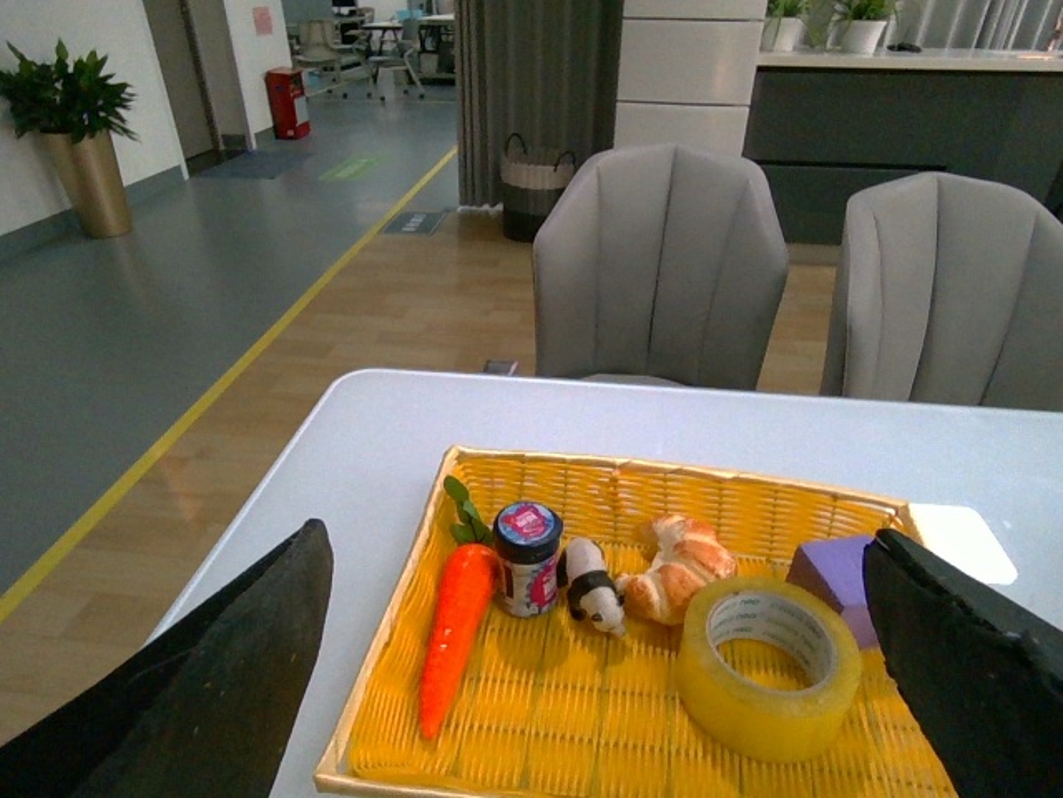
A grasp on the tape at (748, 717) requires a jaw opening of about 106 millimeters.
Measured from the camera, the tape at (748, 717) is 395 millimeters away.
